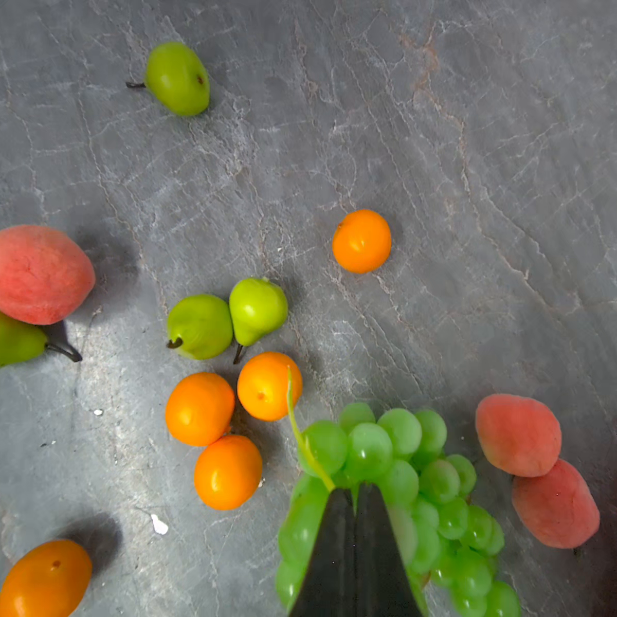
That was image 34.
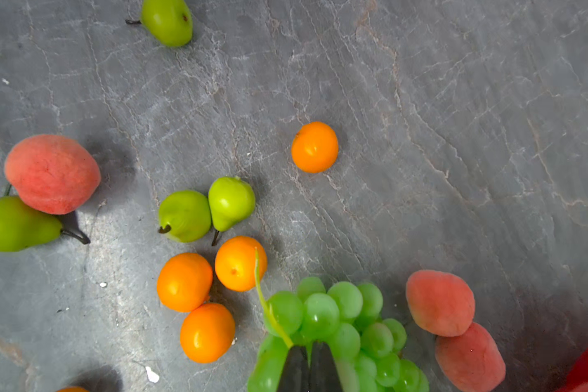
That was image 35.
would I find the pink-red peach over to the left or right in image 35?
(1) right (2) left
2
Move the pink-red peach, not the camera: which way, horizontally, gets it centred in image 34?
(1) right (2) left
1
